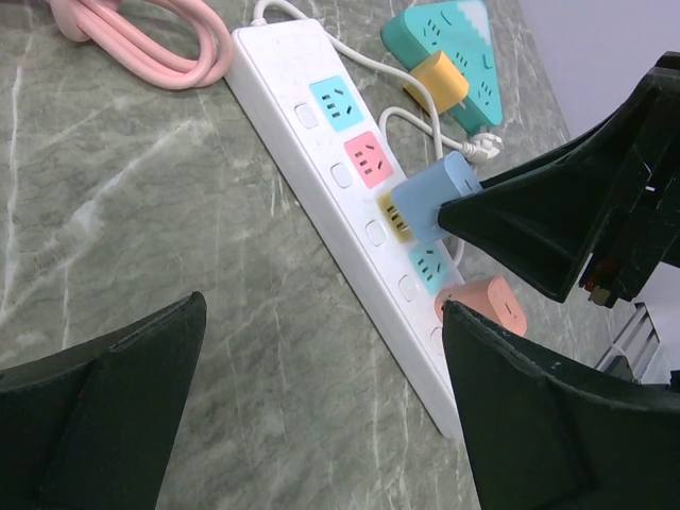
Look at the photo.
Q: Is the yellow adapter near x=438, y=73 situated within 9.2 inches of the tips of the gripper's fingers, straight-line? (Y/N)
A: N
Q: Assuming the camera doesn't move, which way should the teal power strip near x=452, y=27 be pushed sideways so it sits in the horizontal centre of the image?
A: left
